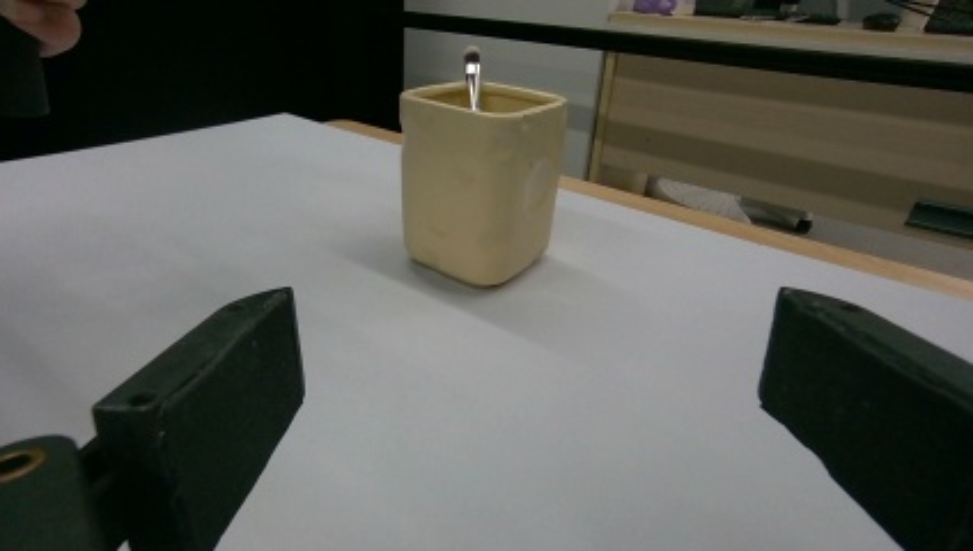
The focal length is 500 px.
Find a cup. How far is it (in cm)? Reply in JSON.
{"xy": [480, 154], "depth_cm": 26.5}
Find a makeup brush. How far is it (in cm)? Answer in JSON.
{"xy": [471, 65], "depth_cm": 32.0}
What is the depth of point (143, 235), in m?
0.354
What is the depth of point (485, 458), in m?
0.202
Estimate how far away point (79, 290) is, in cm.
29.1
